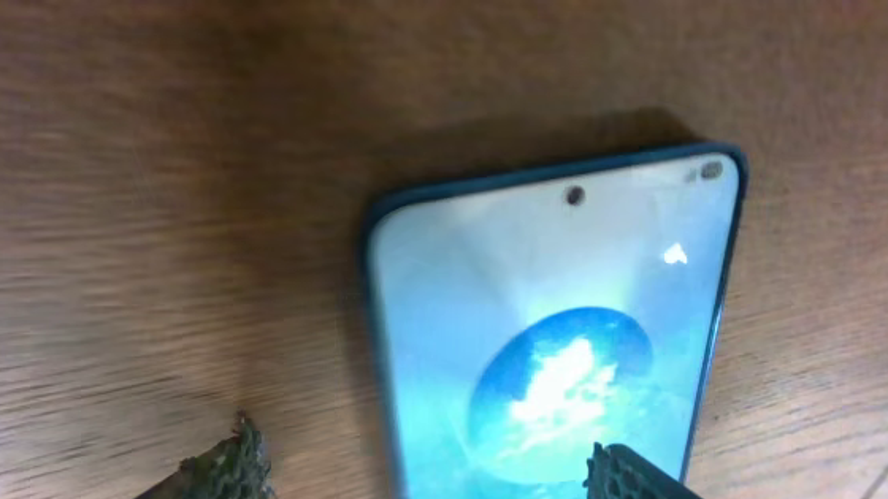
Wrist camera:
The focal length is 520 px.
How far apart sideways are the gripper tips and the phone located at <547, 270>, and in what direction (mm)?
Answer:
21 mm to the right.
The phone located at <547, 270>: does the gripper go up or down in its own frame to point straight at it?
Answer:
Up.
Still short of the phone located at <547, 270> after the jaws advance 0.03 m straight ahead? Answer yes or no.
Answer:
No.
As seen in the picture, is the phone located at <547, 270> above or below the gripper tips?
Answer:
Above.
